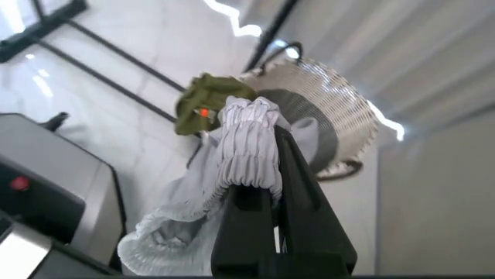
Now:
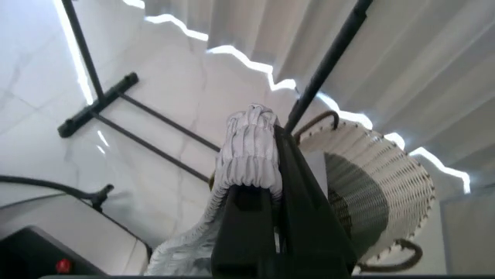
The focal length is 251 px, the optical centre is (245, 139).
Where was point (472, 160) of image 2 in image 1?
[407, 112]
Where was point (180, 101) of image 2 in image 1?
[138, 36]
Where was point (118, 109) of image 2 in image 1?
[65, 37]
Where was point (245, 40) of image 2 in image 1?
out of view
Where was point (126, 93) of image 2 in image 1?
[74, 19]
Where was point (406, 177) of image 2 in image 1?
[355, 115]
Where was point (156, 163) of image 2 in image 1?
[114, 98]
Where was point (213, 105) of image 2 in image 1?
[174, 43]
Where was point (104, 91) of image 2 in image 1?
[48, 14]
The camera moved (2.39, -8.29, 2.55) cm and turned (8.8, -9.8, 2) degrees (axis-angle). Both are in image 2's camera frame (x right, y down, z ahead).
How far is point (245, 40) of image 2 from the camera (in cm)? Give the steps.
Match in image 1: out of view, so can't triangulate
Estimated depth ≈ 133.3 cm
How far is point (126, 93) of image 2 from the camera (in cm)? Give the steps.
Match in image 1: (74, 19)
Lens distortion: small
Corrected for the turn = (74, 19) rotated by (-8.8, 9.8, -2) degrees = (135, 76)
Shift in y = 76 − 93 = -17 px
Pixels from centre = 76 − 139 = -63 px
Depth = (focal length × move down − pixels from centre × move ahead) ÷ shift = (251 × (-8.29) − (-63) × 2.55) ÷ (-17) = (-2080.79 − (-160.65)) ÷ (-17) = -1920.14 ÷ (-17) = 112.9 cm
